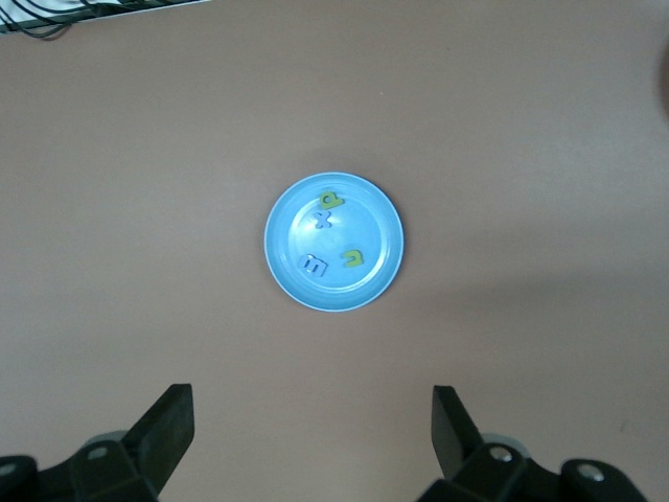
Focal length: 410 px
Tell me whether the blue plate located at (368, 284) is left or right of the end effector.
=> right
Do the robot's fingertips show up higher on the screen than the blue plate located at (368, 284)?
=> no
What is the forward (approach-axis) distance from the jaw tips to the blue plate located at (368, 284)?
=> approx. 16.9 in
